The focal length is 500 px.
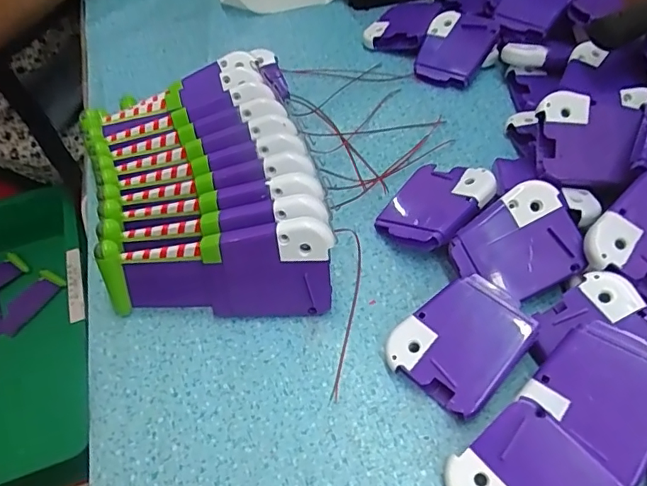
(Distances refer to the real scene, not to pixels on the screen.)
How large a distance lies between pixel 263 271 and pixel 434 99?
203 millimetres

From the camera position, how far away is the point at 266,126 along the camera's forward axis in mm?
293

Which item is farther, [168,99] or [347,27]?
[347,27]

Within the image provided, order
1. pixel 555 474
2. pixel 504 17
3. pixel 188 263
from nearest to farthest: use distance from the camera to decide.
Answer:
1. pixel 555 474
2. pixel 188 263
3. pixel 504 17

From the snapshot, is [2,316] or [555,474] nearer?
[555,474]

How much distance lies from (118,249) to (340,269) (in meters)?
0.119

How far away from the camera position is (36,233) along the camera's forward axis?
0.702 meters

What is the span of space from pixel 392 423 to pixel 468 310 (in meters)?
0.064

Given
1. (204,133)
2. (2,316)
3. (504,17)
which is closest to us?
(204,133)

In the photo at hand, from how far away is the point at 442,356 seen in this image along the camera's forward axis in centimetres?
23.4

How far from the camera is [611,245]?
24.4cm

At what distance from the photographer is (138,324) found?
0.892 feet

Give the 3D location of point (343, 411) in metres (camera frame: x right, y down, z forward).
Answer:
(0.009, 0.079, 0.237)

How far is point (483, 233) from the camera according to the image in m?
0.262

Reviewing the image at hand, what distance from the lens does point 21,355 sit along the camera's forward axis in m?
0.603

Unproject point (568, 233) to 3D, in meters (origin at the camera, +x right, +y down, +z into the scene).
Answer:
(0.125, -0.005, 0.256)

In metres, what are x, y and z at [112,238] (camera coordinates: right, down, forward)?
(-0.108, -0.002, 0.258)

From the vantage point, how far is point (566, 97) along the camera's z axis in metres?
0.287

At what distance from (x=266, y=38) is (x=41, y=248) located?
489 mm

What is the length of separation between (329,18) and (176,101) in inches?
7.53

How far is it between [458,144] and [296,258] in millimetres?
160

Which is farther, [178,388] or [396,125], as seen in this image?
[396,125]

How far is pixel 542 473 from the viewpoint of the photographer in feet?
0.652
